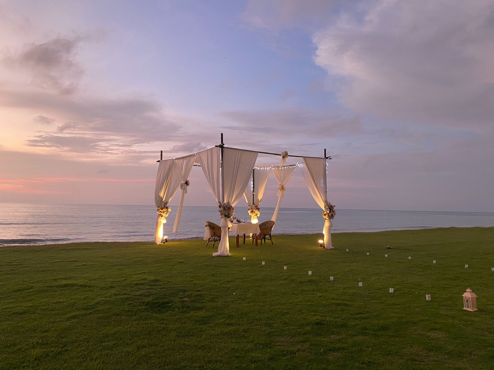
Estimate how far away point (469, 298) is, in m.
3.572
